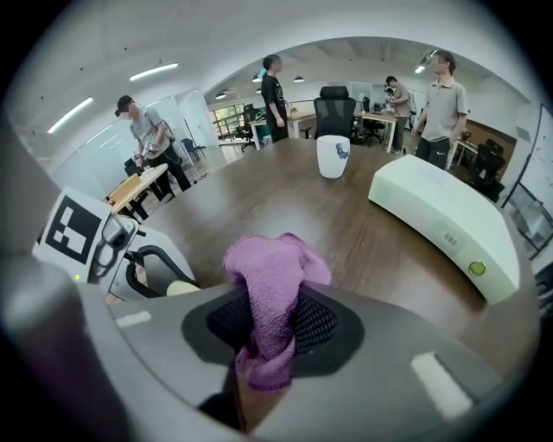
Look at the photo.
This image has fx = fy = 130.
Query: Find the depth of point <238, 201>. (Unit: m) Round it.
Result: 0.31 metres.
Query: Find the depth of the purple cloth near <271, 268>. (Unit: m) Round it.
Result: 0.09 metres.
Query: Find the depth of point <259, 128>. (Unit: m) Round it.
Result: 2.81 metres.
